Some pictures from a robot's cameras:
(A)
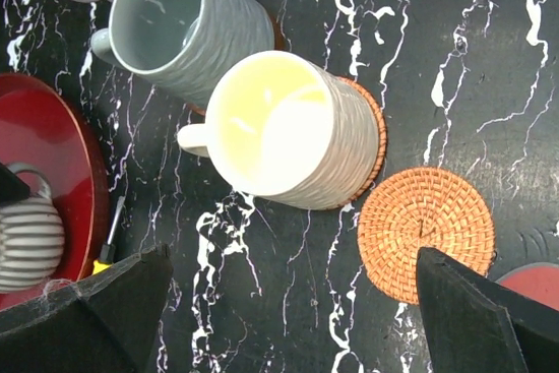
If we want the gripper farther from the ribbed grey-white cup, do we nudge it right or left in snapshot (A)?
right
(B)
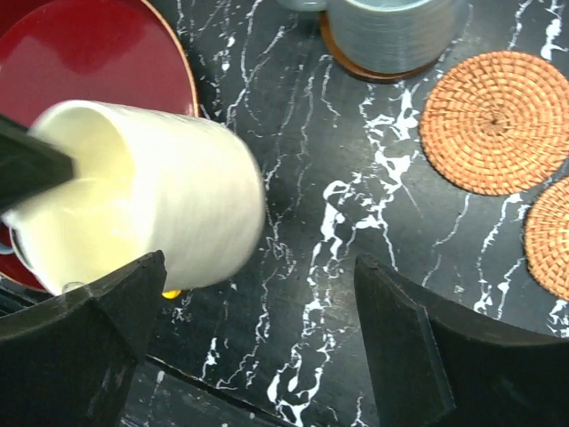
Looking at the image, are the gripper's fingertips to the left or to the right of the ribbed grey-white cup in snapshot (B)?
left
